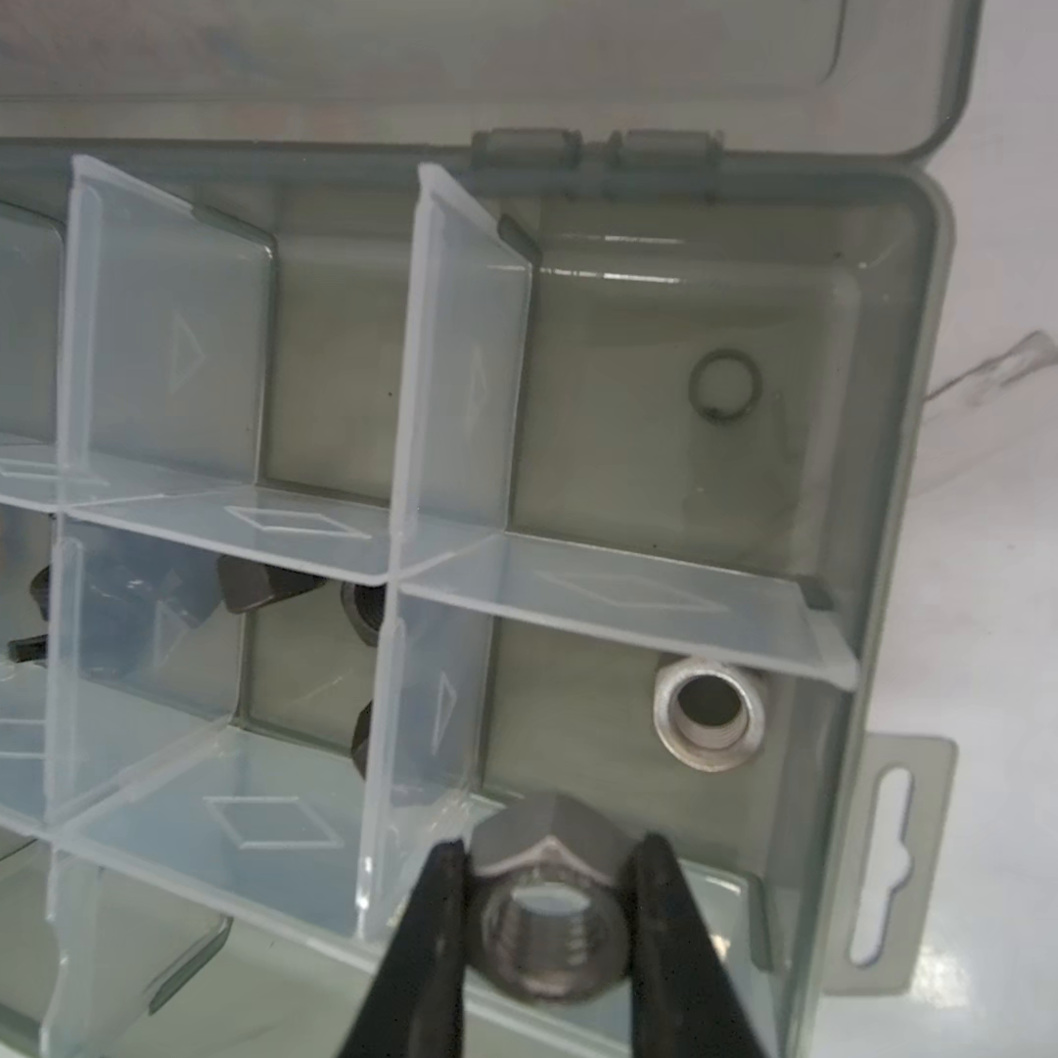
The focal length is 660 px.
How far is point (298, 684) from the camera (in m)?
0.184
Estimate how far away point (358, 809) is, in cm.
15.4
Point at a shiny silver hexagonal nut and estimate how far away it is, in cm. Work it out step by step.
Location: (548, 857)
Edges: (471, 894), (627, 901)
Apparent size = √((627 − 471)² + (901 − 894)²) = 156 px
Physical size ≈ 2.1 cm
Distance = focal length × physical size / apparent size = 660 × 2.1 / 156 = 8.9 cm
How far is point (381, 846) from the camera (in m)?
0.117
